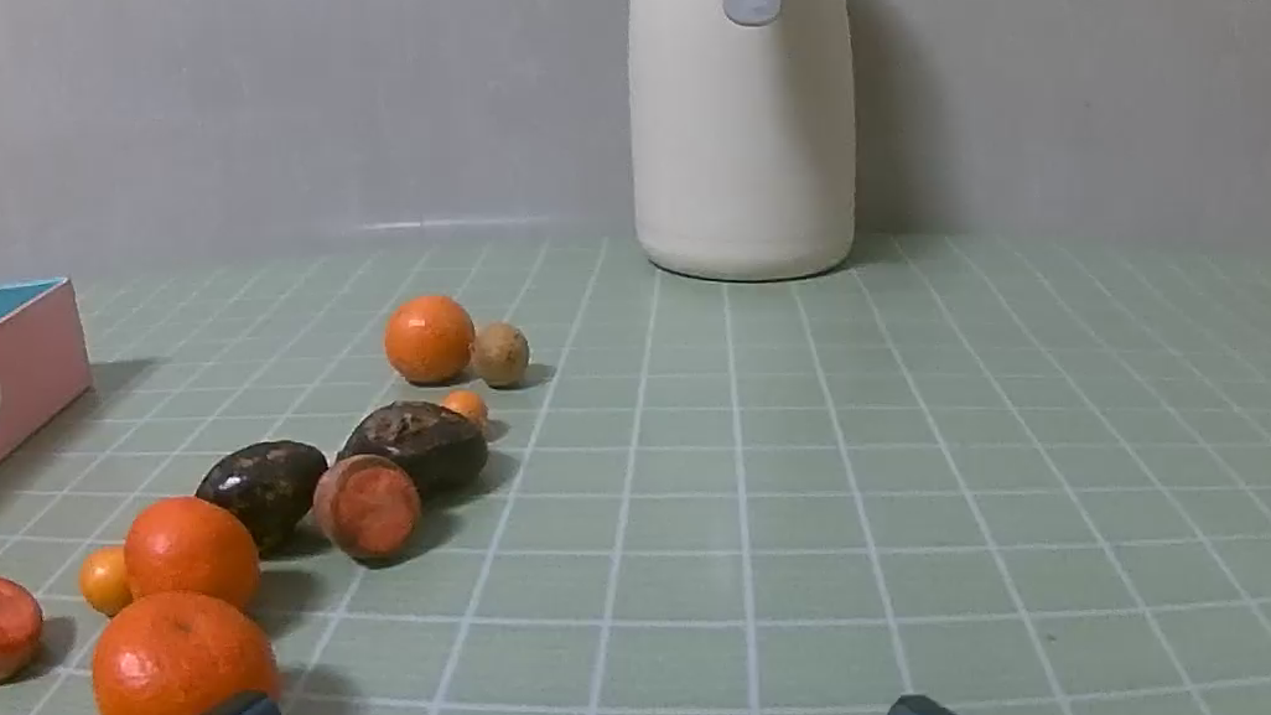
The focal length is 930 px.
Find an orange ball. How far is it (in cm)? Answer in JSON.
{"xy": [425, 337], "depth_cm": 38.9}
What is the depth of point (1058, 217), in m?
0.582
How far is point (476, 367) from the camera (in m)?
0.389
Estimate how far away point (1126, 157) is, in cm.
55.3
